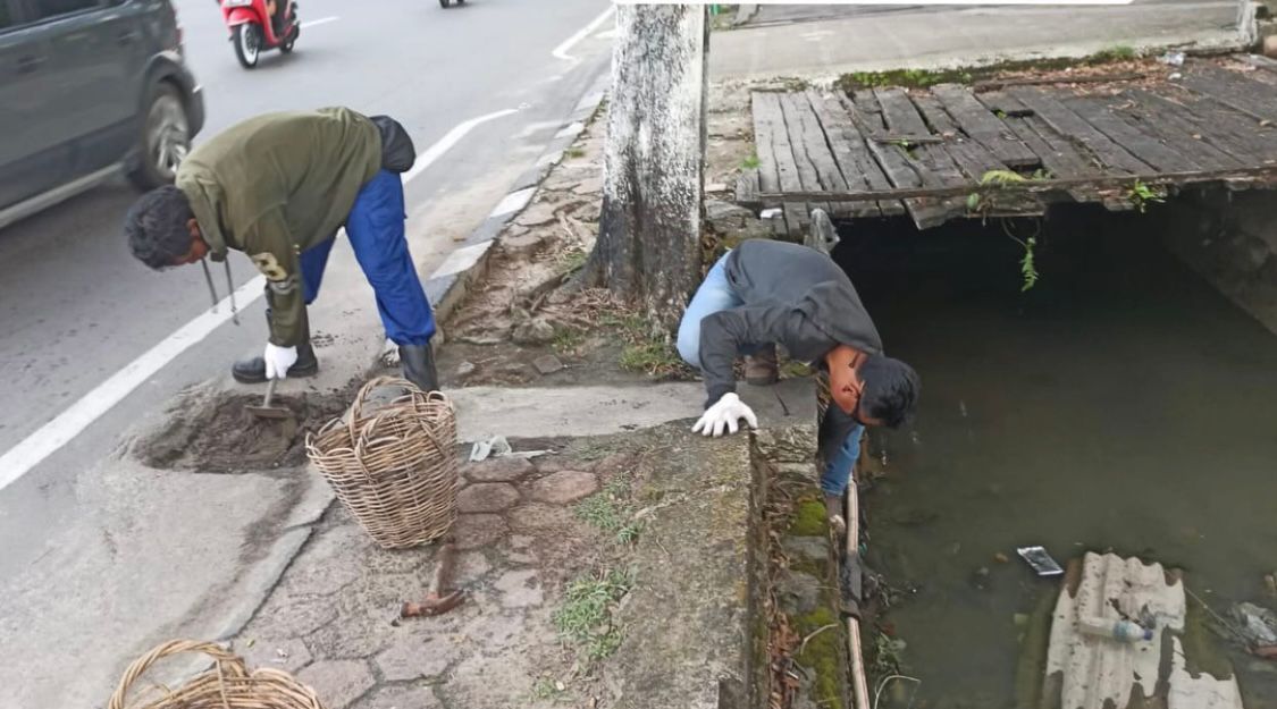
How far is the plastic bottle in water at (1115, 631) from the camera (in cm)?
409.0
